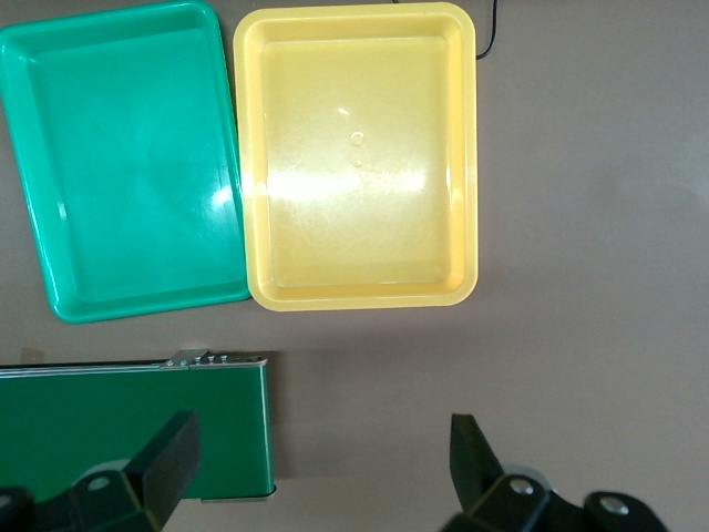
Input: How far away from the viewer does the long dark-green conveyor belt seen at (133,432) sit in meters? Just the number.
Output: 0.468
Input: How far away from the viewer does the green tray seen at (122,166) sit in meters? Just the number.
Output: 0.506
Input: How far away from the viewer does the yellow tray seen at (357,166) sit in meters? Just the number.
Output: 0.506
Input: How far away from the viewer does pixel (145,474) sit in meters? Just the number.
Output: 0.113
